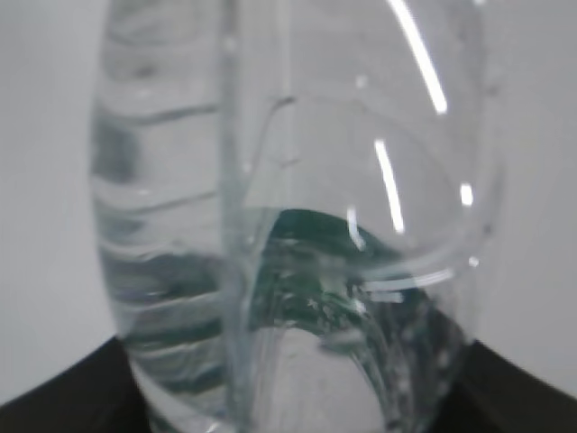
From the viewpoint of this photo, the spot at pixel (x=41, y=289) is twenty-four centimetres away.
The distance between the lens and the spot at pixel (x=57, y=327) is twenty-four centimetres.
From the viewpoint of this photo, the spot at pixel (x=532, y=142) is twenty-three centimetres away.
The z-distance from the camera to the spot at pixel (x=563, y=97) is twenty-two centimetres.
